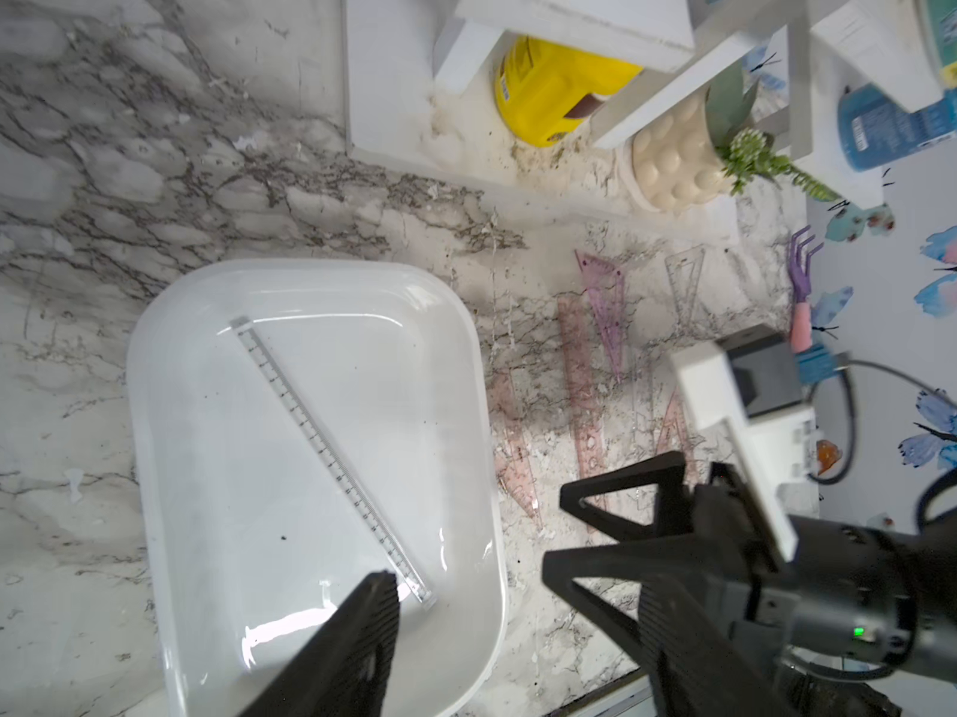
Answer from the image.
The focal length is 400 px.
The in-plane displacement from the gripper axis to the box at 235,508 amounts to 0.163 meters left and 0.087 meters down.
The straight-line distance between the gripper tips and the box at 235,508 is 0.216 meters.
